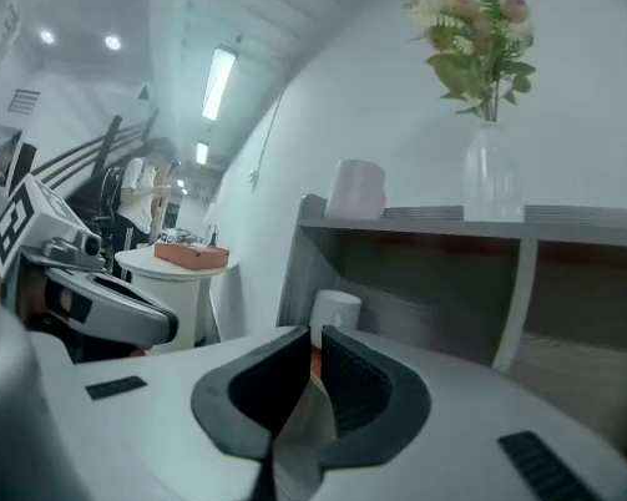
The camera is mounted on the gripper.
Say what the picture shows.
A wide-angle view past dark gripper fingers shows a shelf holding cups and a vase of flowers, with robotic equipment, a round table and people off to the left.
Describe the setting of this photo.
It is an indoor room with pale walls and bright ceiling lights.
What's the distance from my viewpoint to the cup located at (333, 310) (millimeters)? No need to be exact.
Looks like 298 millimetres.
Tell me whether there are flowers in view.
Yes, in a white vase.
